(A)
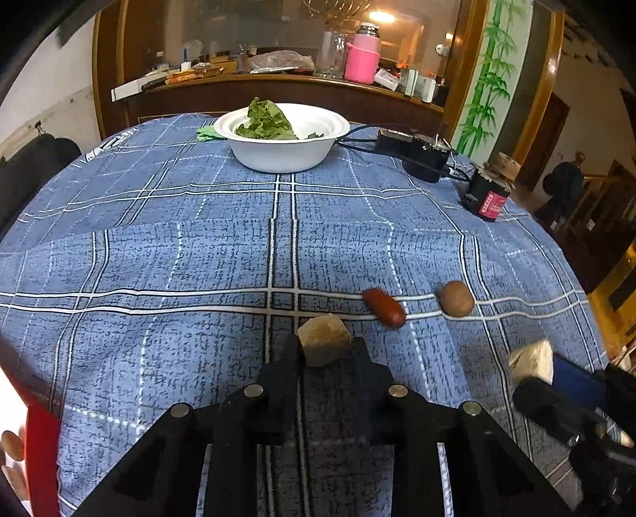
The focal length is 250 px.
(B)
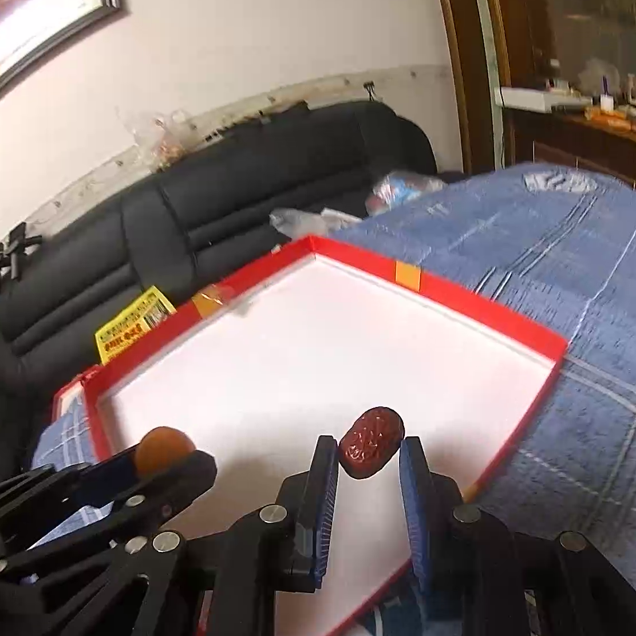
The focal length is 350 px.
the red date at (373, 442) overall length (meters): 0.029
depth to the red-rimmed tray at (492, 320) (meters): 0.230
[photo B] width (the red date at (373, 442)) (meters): 0.018
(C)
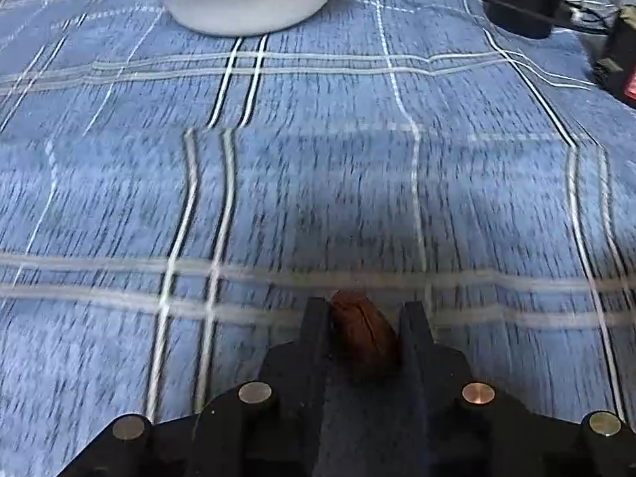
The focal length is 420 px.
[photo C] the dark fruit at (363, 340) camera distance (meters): 0.111
